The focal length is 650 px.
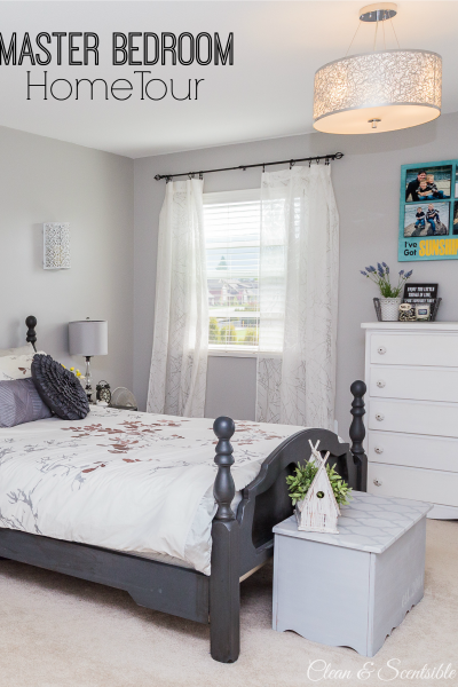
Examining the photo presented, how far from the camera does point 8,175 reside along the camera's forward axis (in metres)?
4.46

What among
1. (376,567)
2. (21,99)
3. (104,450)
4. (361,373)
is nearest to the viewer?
(376,567)

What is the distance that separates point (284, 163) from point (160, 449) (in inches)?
108

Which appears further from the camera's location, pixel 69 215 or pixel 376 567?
pixel 69 215

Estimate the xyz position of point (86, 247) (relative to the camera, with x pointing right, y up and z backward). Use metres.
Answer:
(-1.12, 0.75, -5.11)

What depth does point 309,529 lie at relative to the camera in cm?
240

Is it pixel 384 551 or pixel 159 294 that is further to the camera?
pixel 159 294

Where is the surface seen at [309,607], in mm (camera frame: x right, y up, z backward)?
(297, -971, -2396)

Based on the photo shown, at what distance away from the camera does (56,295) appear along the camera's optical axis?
487cm

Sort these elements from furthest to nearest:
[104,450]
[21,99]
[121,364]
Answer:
[121,364] > [21,99] > [104,450]

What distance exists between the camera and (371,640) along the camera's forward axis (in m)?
2.29

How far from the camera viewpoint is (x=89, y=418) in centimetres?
372

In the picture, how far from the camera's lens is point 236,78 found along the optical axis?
3566 mm

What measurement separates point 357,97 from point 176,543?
174 cm

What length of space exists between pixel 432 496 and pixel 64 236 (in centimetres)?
306

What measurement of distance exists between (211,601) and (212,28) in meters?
2.43

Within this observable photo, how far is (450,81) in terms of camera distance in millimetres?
3621

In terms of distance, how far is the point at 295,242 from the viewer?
4.76m

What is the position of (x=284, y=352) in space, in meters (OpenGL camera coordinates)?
(0.41, -0.06, -4.79)

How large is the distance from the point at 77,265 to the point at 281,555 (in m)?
3.24

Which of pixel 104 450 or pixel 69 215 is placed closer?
pixel 104 450

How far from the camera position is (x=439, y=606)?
2736 millimetres

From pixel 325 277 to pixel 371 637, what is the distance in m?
2.78
